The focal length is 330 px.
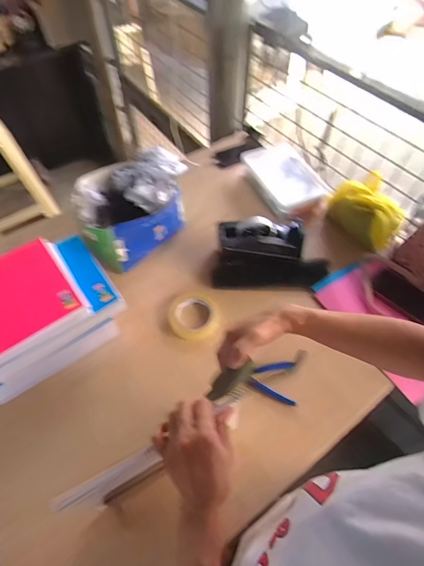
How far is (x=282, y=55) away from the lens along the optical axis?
34.23 inches

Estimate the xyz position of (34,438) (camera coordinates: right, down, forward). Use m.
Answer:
(-0.375, 0.328, 0.702)

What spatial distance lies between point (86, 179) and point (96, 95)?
6.004ft

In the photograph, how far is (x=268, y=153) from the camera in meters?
0.967

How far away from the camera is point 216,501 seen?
35.9 centimetres

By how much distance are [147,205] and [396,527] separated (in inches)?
26.86

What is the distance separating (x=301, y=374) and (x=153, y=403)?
341 mm

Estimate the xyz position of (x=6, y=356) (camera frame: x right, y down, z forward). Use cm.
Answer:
(-34.3, 12.2, 55.5)

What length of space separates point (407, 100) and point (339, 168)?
264 millimetres

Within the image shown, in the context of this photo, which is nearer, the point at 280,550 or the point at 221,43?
the point at 280,550

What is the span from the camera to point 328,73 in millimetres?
819

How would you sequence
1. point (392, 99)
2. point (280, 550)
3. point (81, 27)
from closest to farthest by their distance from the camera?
point (280, 550) < point (392, 99) < point (81, 27)

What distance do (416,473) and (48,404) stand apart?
70.4 cm

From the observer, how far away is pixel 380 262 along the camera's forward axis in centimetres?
84.3

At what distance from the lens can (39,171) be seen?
2302 mm

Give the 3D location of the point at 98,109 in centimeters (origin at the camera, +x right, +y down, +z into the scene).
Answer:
(-78.7, -119.8, 229.9)

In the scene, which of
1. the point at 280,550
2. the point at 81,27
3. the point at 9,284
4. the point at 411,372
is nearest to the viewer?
the point at 280,550

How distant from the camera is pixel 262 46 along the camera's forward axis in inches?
36.34

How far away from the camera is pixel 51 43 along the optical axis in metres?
1.860

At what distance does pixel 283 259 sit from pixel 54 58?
211.9 cm

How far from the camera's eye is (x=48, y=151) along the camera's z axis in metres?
2.267

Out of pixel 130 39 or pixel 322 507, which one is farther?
pixel 130 39

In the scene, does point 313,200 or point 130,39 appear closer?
point 313,200
